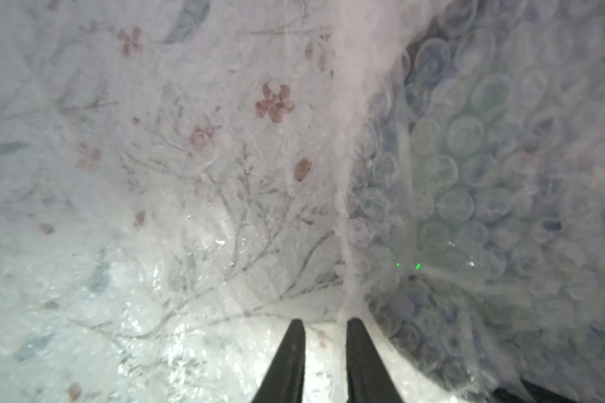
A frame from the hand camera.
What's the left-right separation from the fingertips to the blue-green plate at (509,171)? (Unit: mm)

64 millimeters to the right

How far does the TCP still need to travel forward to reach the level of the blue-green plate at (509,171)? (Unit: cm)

2.0 centimeters

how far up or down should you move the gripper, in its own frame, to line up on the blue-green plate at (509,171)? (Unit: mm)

54 millimeters up

